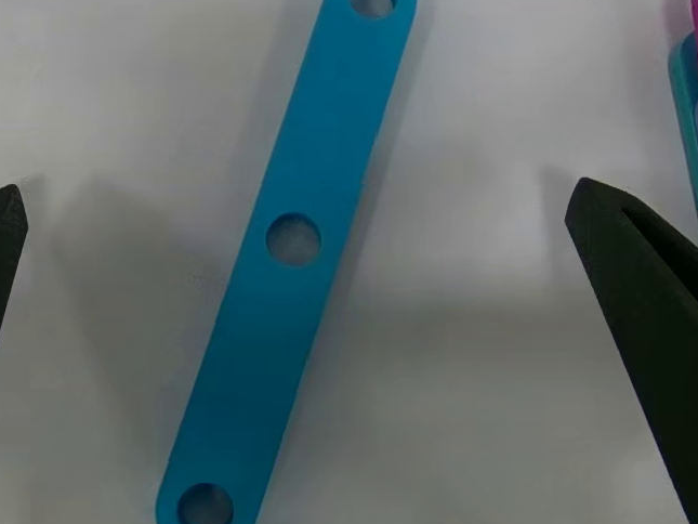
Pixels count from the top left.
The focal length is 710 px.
Q: How far from the camera would you say the short blue strip at (291, 253) is?
A. 14 centimetres B. 22 centimetres
A: A
Q: Which is farther away in this picture, the surface at (482, 73) or the surface at (683, 277)?
A. the surface at (482, 73) B. the surface at (683, 277)
A: A
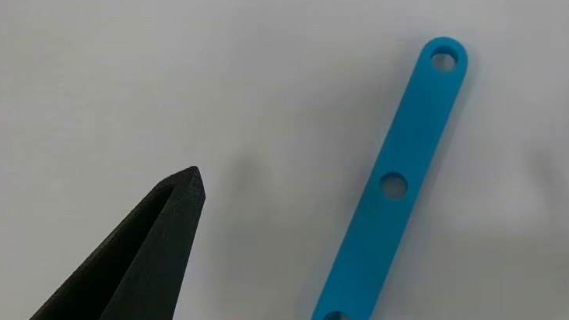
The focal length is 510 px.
Q: How far from the camera would you say the loose short blue strip at (392, 189) is?
A. 17 centimetres B. 10 centimetres
A: A
Q: Which is farther away in this picture, the surface at (72, 7) or the surface at (138, 256)?
A. the surface at (138, 256) B. the surface at (72, 7)
A: B
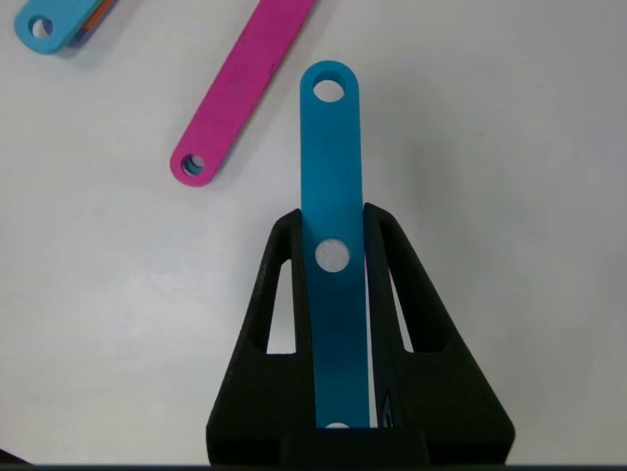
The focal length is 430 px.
Q: How far from the camera would you say the surface at (80, 373) is?
A. 202 centimetres B. 42 centimetres C. 19 centimetres D. 92 centimetres
A: C
Q: Which is farther away in this picture, the blue strip at (331, 150) or the surface at (554, 174)?
A. the surface at (554, 174) B. the blue strip at (331, 150)
A: A
